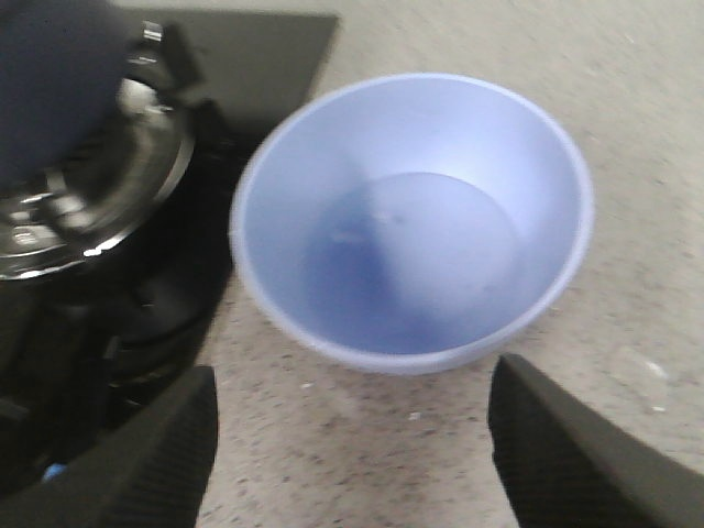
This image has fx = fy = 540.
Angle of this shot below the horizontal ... 59°
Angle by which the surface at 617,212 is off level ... 0°
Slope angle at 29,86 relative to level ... 89°
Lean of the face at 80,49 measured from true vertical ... 3°
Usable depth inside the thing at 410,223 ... 6.5 centimeters
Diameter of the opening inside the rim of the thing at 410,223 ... 13.9 centimeters
